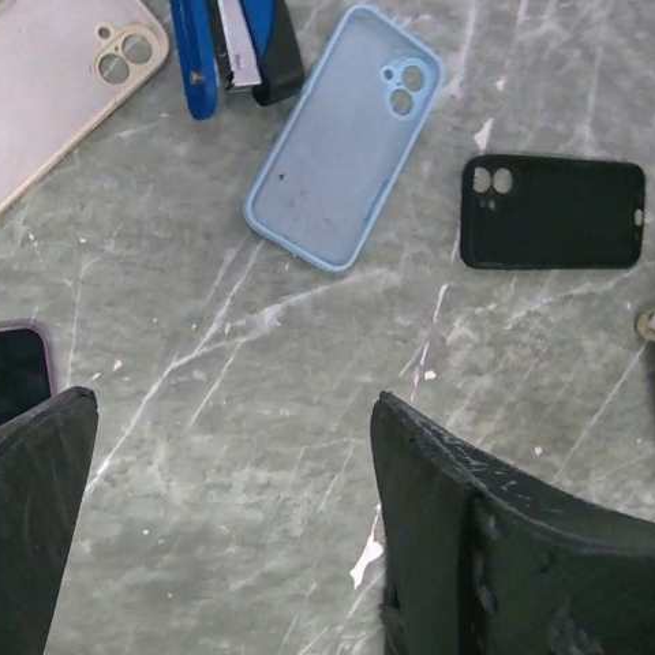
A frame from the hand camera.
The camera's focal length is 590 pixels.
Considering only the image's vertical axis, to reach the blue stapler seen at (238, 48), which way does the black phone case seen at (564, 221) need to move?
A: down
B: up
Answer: B
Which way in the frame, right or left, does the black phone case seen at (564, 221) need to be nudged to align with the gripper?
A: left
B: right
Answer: A
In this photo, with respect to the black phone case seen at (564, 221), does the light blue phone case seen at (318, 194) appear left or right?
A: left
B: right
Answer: A
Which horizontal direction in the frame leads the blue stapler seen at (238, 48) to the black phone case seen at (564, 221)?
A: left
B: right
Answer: B
